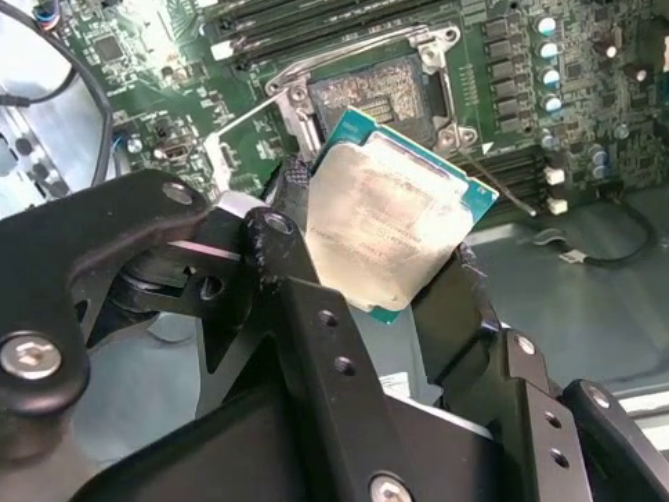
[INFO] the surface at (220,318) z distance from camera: 109 mm
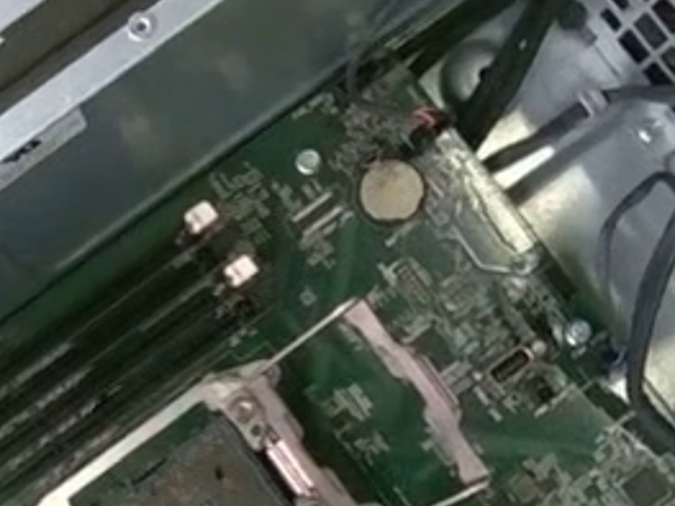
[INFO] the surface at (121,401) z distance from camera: 311 mm
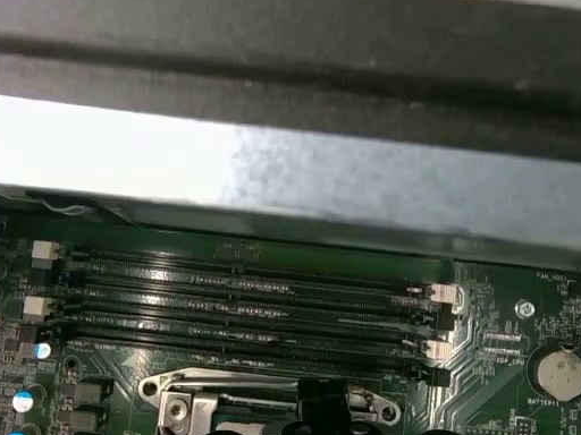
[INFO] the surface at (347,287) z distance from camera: 179 mm
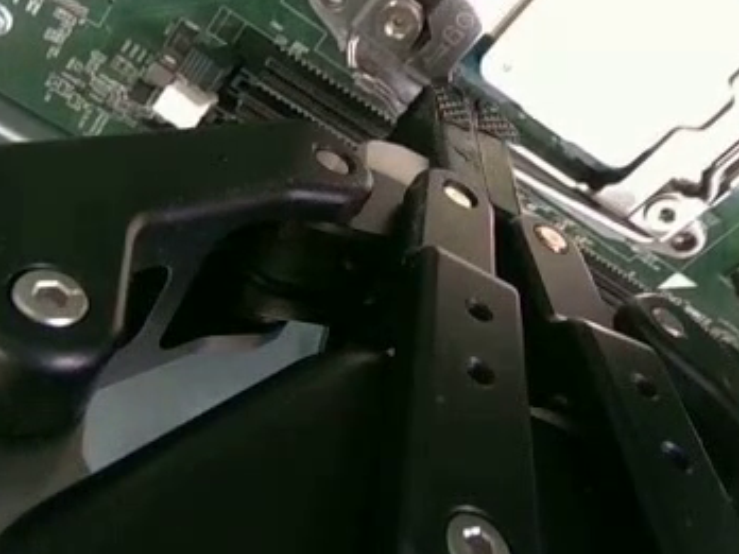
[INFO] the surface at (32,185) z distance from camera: 81 mm
